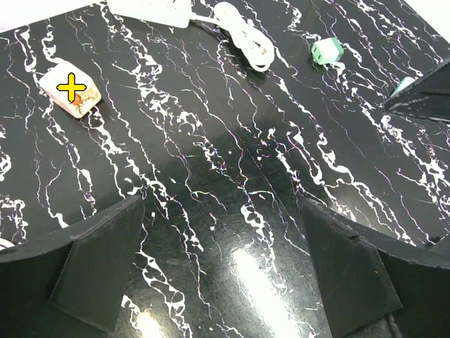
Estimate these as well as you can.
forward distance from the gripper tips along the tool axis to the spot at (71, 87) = 28 cm.
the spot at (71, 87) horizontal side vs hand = Left.
